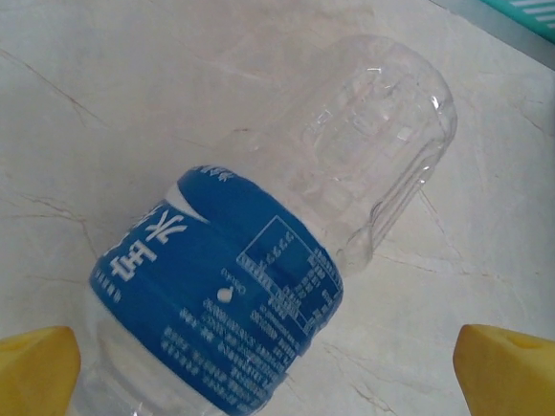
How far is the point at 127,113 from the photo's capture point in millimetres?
139

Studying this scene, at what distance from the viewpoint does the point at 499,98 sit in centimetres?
22.5

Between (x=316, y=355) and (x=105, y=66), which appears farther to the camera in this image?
(x=316, y=355)

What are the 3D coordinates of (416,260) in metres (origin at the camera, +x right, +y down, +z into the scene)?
(0.069, 0.026, 0.190)

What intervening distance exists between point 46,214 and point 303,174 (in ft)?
0.333

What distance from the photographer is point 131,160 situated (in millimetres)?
138

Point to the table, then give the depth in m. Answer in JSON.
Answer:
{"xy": [77, 98], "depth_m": 0.132}

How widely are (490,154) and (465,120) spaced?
0.084 ft

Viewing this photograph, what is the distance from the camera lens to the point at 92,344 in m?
0.128

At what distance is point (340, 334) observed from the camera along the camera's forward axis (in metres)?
0.169

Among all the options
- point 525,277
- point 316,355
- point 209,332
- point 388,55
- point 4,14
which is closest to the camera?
point 209,332

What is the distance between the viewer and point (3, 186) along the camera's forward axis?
121 mm

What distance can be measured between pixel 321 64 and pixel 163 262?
13.1 cm

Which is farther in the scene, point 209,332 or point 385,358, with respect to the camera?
point 385,358

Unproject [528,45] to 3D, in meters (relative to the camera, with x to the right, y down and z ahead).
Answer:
(0.167, -0.108, 0.253)

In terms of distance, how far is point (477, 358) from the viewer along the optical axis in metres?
0.087

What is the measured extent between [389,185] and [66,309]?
0.488ft

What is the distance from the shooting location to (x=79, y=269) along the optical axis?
128 mm

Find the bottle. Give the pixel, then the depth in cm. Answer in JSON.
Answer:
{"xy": [249, 290], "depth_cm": 8.5}
